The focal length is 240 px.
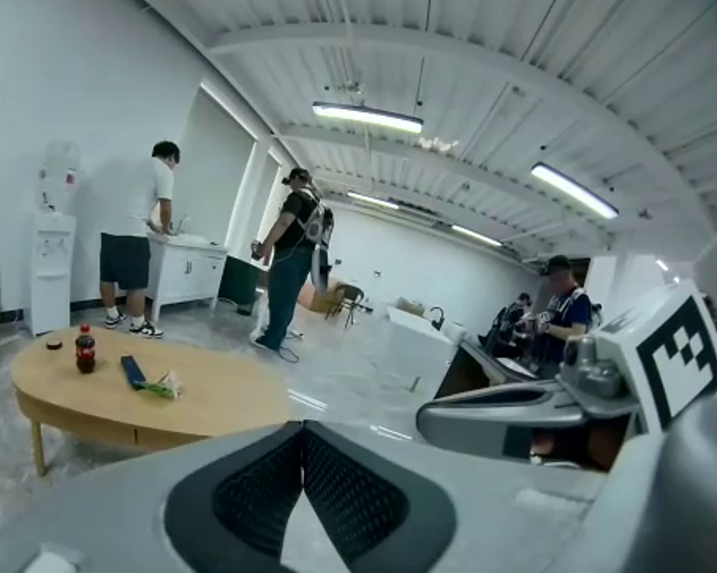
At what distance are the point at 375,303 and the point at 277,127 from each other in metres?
4.050

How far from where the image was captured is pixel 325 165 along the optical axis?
4904 mm

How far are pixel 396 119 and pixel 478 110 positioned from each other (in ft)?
2.872

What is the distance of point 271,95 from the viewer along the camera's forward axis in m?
2.646

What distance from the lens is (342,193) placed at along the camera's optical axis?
17.752ft

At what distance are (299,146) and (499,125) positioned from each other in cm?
337.2

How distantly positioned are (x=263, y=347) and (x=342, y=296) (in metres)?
2.504

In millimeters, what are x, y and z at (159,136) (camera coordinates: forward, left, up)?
(1607, 1805, 1512)

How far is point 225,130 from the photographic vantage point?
2.613m

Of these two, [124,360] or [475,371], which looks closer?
[124,360]

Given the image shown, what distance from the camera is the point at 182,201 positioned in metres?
2.272

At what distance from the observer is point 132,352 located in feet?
2.073

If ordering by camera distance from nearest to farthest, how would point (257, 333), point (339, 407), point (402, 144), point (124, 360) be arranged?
point (124, 360) → point (339, 407) → point (257, 333) → point (402, 144)

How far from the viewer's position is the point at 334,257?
18.568ft

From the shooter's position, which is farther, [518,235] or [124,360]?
[518,235]

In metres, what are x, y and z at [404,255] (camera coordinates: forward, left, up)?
(5.497, -1.041, 0.698)

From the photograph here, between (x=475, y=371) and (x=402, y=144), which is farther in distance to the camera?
(x=402, y=144)

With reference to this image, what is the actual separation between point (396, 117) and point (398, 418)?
2792 mm

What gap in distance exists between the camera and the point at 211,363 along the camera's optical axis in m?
0.824

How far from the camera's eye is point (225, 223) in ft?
10.786

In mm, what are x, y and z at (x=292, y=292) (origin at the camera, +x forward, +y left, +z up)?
(2102, 596, -46)

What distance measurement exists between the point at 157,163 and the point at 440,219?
5.117 m

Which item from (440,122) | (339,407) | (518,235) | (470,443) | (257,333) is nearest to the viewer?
(470,443)
